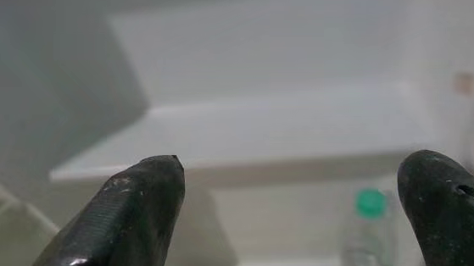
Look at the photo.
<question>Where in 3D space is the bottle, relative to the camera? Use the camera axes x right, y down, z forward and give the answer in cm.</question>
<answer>(10.6, 10.4, 38.0)</answer>
